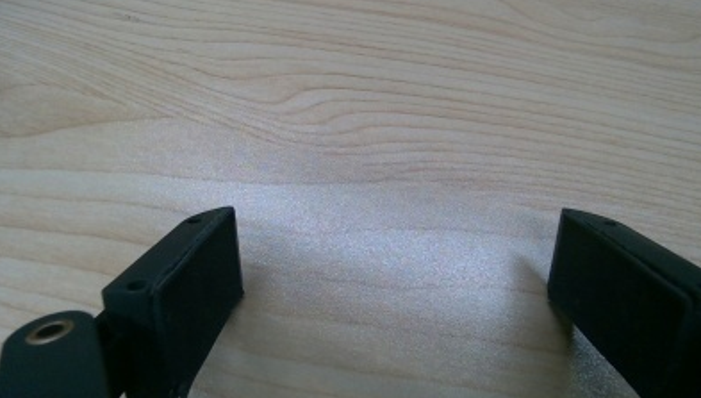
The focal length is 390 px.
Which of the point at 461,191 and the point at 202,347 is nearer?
the point at 202,347

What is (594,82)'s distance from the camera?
0.434 ft

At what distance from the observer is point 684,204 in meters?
0.109

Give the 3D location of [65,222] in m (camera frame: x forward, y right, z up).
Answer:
(0.110, -0.080, -0.007)

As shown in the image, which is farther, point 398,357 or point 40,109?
point 40,109

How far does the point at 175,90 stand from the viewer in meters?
0.134

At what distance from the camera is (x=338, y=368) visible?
0.295ft

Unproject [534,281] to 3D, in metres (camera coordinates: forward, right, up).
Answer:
(0.099, 0.048, -0.021)

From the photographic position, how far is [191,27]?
150mm

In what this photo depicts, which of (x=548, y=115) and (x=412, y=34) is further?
(x=412, y=34)

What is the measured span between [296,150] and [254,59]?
4.5 cm

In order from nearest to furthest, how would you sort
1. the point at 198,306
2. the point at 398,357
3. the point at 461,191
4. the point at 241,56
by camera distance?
the point at 198,306 < the point at 398,357 < the point at 461,191 < the point at 241,56

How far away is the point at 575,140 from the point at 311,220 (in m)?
0.087

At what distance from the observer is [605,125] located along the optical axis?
12.3 cm

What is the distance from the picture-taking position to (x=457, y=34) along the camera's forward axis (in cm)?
14.6

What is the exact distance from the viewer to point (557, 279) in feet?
0.292

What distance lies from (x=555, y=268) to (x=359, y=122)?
71 mm

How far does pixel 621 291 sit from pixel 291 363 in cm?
6.9

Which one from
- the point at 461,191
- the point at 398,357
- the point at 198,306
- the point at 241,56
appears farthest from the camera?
the point at 241,56

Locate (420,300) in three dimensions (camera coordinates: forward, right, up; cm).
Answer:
(9.7, 1.8, -2.6)

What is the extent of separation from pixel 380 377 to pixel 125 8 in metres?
0.167

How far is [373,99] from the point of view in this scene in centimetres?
13.1

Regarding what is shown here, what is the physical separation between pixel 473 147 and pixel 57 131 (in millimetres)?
133
